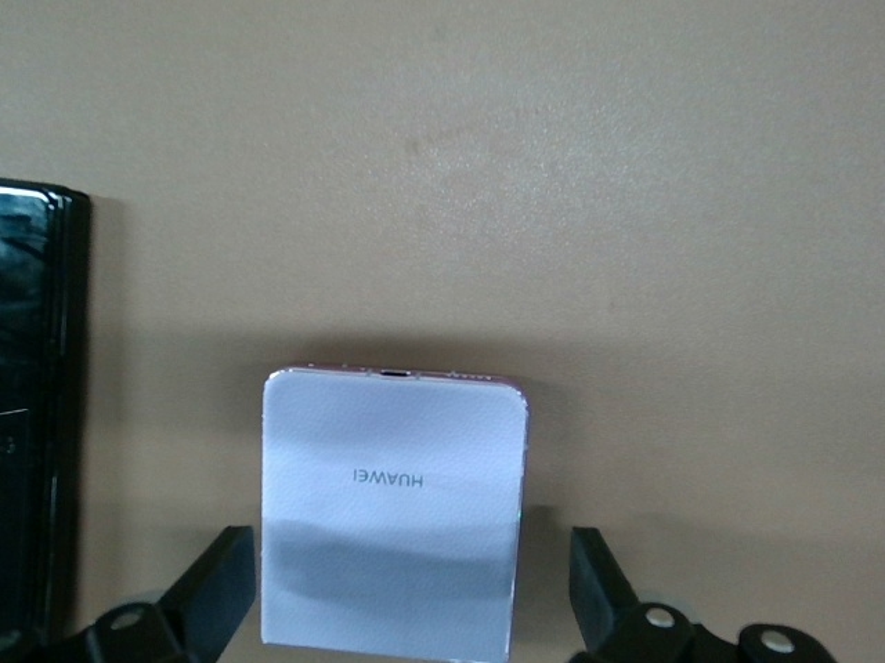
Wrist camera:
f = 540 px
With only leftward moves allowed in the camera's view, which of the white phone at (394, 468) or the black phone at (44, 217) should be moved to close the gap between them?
The white phone
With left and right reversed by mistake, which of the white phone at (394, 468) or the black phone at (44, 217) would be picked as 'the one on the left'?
The white phone
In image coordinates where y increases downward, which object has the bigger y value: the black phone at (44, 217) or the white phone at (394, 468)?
The white phone
